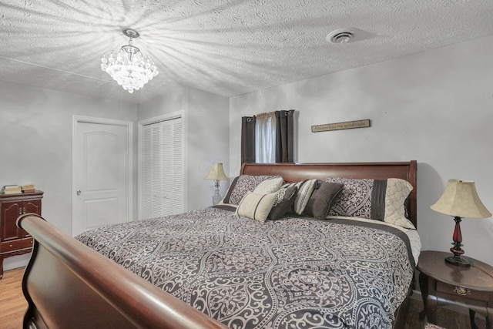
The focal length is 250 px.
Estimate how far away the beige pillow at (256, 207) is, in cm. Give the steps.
Edge pixels: (237, 207), (272, 207)
True size ≈ 31.6 cm
Size in pixels = 272 - 237 = 35 px
Distance from the camera = focal length · true size / size in pixels = 250 · 31.6 / 35 = 225.7 cm
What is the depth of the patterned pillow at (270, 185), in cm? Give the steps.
Edge pixels: (253, 190), (283, 182)
True size ≈ 32.7 cm
Size in pixels = √((283 - 253)² + (190 - 182)²) = 31 px
Distance from the camera = focal length · true size / size in pixels = 250 · 32.7 / 31 = 263.7 cm
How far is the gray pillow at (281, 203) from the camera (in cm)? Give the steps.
Edge pixels: (293, 185), (276, 219)
True size ≈ 34.9 cm
Size in pixels = √((293 - 276)² + (219 - 185)²) = 38 px
Distance from the camera = focal length · true size / size in pixels = 250 · 34.9 / 38 = 229.6 cm
